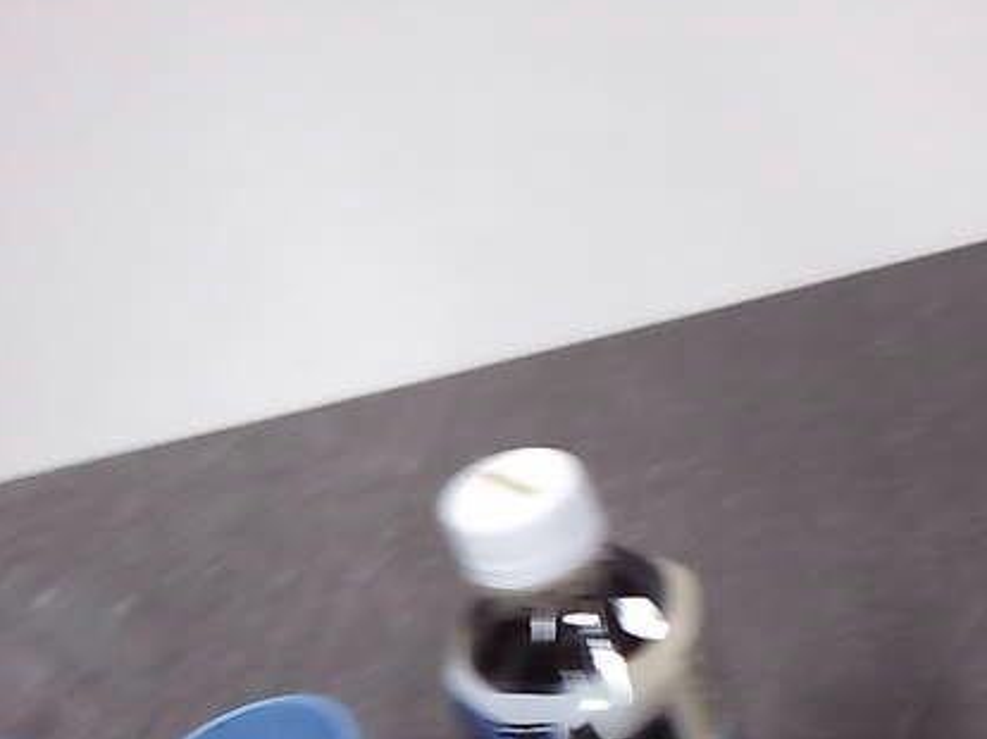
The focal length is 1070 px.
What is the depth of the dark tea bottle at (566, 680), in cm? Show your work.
True size ~ 5.5 cm
Opposite edges: (461, 710), (697, 645)
Size in the image = sqrt((697 - 461)**2 + (710 - 645)**2) = 245 px
Depth = focal length * true size / size in the image = 1070 * 5.5 / 245 = 24.0 cm
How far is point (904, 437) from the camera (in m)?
0.561
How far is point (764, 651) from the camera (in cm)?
46.9
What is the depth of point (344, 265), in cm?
76.9
